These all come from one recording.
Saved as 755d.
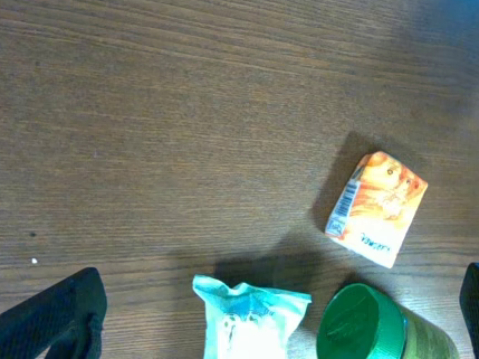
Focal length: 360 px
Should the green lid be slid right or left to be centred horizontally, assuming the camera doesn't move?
left
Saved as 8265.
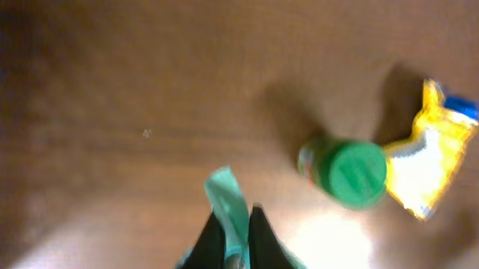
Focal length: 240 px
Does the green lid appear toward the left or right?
right
